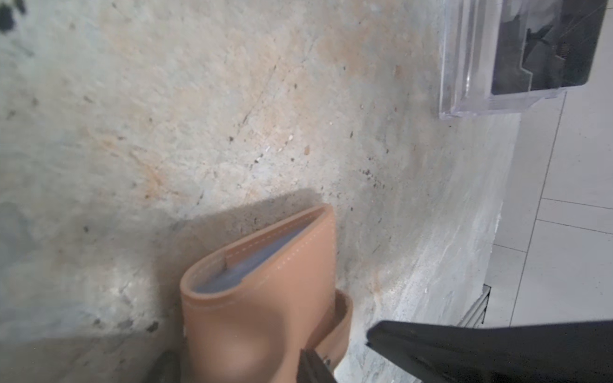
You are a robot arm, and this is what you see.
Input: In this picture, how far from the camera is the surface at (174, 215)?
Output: About 80 mm from the camera.
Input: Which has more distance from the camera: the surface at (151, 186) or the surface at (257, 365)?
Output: The surface at (257, 365) lies farther out.
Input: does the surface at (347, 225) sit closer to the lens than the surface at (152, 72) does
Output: no
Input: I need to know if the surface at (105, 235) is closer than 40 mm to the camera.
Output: no
